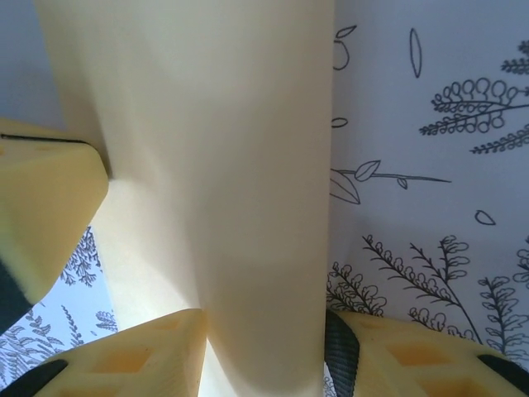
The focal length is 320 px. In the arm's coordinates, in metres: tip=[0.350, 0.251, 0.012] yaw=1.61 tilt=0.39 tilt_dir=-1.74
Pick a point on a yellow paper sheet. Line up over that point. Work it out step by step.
Yellow paper sheet: pixel (201, 98)
Where the gripper would land: (271, 321)
Error right in the image ≈ -0.017 m
Error up in the image ≈ 0.062 m
Image right, in the arm's axes = (cos(yaw), sin(yaw)) = (cos(1.61), sin(1.61)) = (-0.039, 0.999)
Image up, in the arm's axes = (-sin(yaw), cos(yaw)) = (-0.999, -0.039)
Move = error right · image right + error up · image up = -0.017 · (-0.039, 0.999) + 0.062 · (-0.999, -0.039) = (-0.061, -0.019) m
New position = tip + move = (0.350, 0.251) + (-0.061, -0.019) = (0.289, 0.232) m
Length of the move = √((-0.061)² + (-0.019)²) = 0.064 m
Lined up before the move (within 0.02 m)? 0.064 ≥ 0.02, so no
